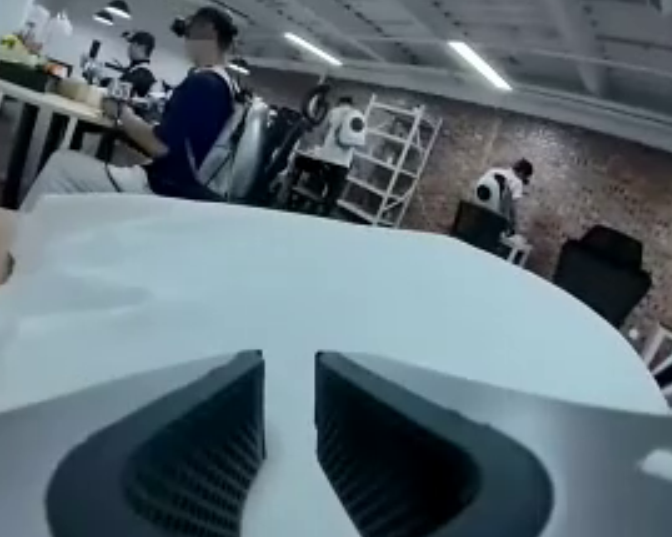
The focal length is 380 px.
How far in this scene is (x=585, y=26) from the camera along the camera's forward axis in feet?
8.767

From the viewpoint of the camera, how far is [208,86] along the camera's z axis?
1.251 m

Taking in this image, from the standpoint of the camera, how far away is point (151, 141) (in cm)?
129.7

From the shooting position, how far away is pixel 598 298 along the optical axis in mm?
1937

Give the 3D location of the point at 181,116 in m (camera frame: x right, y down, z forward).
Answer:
(-0.586, -0.563, 1.259)

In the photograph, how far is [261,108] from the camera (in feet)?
4.457

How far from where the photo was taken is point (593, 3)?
8.038 feet

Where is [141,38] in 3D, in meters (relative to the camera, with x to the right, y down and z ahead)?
(-1.618, -1.865, 2.467)

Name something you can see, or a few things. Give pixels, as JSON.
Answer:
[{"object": "cloth", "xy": [311, 290]}]

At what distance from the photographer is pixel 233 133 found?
1339 mm

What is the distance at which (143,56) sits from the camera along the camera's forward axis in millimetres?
2539

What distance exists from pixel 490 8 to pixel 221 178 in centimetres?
368.4
